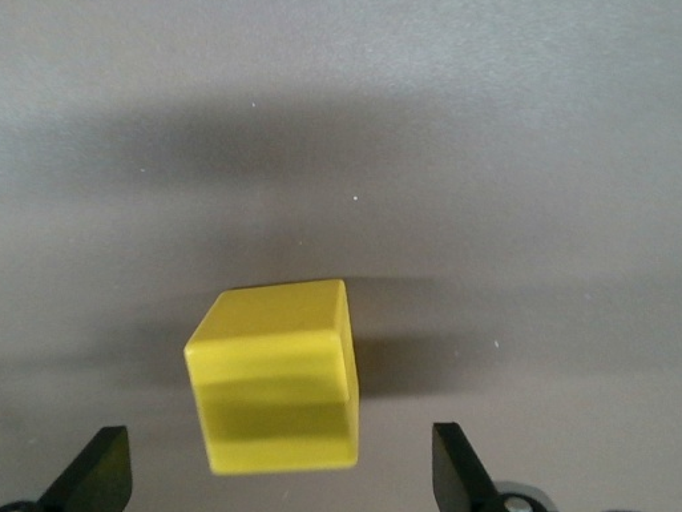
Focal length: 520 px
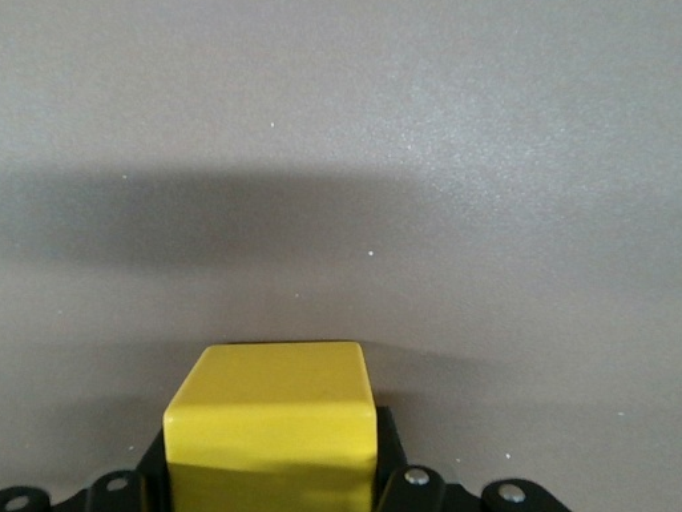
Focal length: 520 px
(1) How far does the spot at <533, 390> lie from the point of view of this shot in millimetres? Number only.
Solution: 166
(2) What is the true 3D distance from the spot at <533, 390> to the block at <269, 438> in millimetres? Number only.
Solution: 91
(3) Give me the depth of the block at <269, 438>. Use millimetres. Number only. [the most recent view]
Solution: 118
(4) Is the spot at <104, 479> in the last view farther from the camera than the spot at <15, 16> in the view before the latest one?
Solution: no
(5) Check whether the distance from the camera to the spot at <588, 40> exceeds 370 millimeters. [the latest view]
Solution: no
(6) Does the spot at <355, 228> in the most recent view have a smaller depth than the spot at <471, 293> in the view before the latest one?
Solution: yes
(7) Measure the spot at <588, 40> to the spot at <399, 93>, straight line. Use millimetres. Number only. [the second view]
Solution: 57
